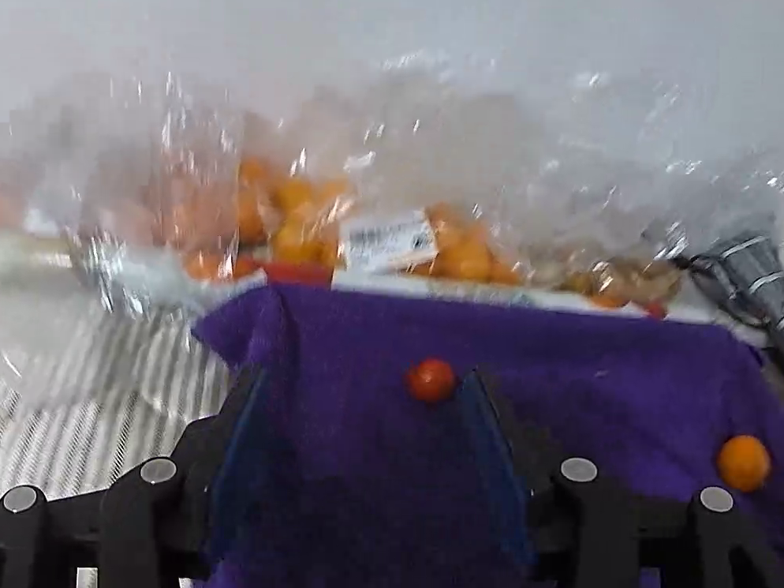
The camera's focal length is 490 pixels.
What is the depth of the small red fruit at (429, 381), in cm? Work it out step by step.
Physical span ≈ 2.4 cm
Opposite edges: (409, 391), (453, 371)
Apparent span = √((453 - 409)² + (391 - 371)²) = 48 px
Depth = focal length · physical span / apparent span = 490 · 2.4 / 48 = 24.5 cm
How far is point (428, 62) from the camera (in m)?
0.318
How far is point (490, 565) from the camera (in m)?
0.168
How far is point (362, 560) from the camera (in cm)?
16.3
